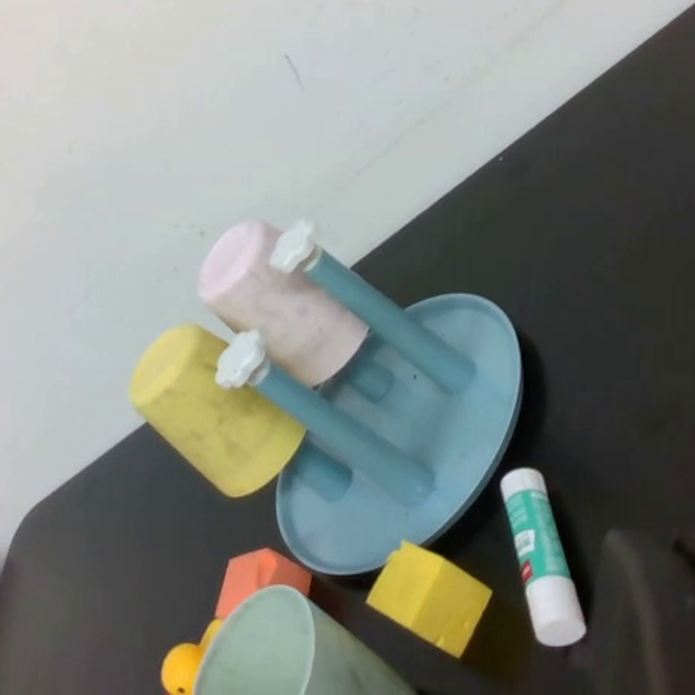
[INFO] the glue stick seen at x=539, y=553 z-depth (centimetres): 33.8
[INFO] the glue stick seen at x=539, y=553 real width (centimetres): 1.7
